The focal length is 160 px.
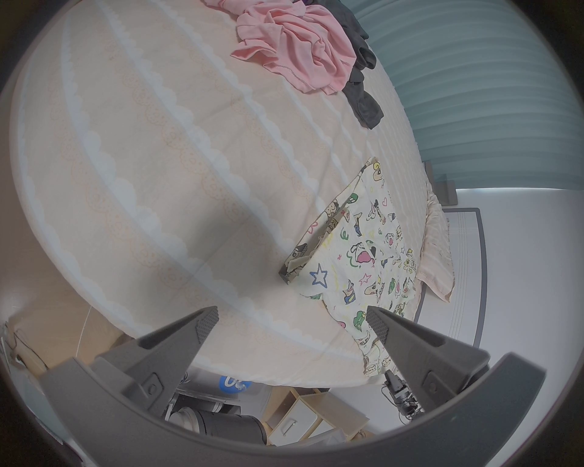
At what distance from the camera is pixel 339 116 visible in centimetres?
24.0

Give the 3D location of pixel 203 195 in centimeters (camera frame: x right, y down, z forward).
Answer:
(-7.3, -3.2, 12.1)

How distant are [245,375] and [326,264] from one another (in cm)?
16.4

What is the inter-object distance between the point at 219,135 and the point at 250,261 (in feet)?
0.406

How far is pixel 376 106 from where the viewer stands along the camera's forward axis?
0.285 m

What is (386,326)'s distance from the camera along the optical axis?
2.63 inches

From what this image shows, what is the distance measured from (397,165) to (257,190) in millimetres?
515

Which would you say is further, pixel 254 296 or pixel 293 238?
pixel 293 238

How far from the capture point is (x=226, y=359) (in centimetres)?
13.0

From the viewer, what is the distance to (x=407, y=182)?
0.518 metres

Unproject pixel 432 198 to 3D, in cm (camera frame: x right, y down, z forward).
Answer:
(96.2, -23.7, 83.6)

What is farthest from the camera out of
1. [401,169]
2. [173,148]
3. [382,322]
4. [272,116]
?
[401,169]

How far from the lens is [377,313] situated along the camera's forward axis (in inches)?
2.98

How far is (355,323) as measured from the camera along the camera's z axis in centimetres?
26.6

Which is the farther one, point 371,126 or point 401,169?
point 401,169

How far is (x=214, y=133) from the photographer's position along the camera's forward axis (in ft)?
0.401

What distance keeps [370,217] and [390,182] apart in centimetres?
19.4

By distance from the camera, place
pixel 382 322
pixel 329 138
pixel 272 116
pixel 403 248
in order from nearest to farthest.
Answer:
pixel 382 322
pixel 272 116
pixel 329 138
pixel 403 248

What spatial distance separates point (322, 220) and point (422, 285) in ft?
3.766

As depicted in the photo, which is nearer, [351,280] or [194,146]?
[194,146]

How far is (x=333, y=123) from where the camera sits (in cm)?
22.8

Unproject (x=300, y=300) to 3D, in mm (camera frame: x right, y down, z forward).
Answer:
(12, 83, 187)

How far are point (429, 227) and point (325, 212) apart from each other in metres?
0.925
